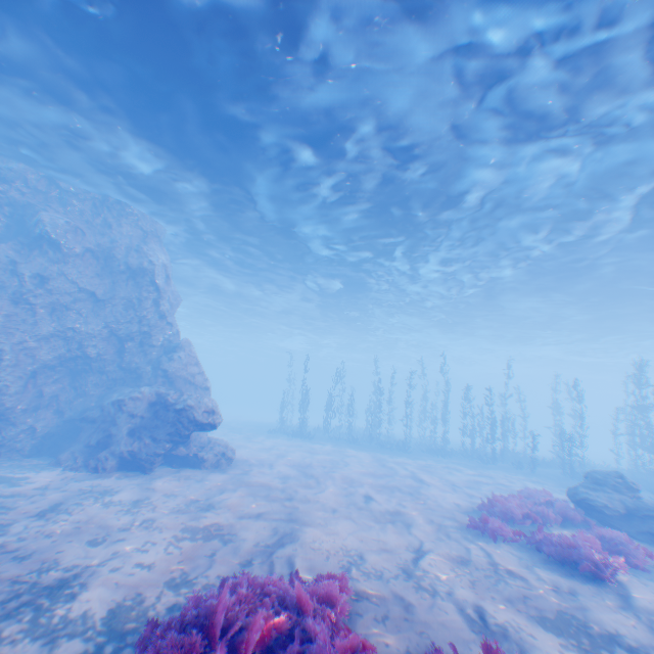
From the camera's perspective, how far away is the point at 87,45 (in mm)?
9555

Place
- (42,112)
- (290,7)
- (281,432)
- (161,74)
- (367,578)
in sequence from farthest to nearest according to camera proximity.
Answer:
1. (281,432)
2. (42,112)
3. (161,74)
4. (290,7)
5. (367,578)

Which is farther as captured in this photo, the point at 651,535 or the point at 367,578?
the point at 651,535

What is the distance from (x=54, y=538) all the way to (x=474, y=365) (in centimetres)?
6482

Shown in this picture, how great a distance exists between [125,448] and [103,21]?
13.4 m

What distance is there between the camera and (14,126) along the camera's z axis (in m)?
13.0

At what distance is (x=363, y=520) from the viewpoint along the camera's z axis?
963 centimetres

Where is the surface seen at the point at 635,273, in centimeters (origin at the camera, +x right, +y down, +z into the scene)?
(1877, -327, 1992)

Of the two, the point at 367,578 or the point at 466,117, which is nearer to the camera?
the point at 367,578

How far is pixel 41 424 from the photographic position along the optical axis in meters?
13.6

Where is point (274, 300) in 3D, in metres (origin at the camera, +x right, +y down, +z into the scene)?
(-5.36, -2.65, 33.28)

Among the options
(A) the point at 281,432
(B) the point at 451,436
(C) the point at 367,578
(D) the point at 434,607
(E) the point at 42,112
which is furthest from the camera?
(B) the point at 451,436

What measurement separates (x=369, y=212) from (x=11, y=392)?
55.4ft

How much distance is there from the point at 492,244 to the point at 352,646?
18768 millimetres

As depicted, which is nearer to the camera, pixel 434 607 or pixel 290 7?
pixel 434 607

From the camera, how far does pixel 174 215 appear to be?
18.5 m

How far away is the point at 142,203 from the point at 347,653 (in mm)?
20155

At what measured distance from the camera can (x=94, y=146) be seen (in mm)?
13703

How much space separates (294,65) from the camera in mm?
9539

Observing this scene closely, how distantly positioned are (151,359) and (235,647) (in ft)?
49.3

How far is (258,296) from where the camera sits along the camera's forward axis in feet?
107

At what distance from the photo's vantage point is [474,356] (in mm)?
52625

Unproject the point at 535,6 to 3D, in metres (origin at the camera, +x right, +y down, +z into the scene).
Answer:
(4.87, -7.47, 7.62)
